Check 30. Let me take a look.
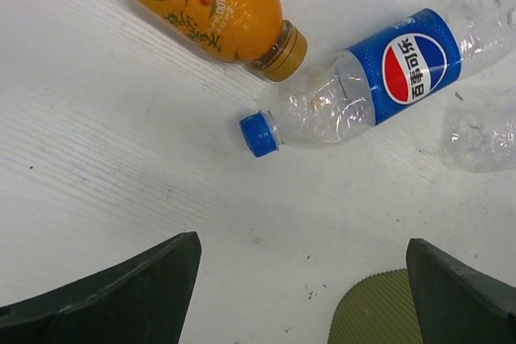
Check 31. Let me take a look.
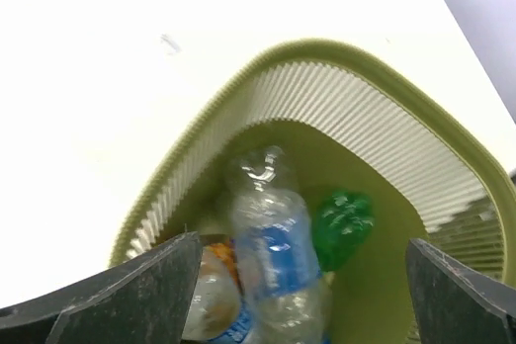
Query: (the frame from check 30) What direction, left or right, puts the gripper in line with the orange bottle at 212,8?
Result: left
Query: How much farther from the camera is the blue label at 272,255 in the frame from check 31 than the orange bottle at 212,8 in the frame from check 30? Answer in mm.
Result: 151 millimeters
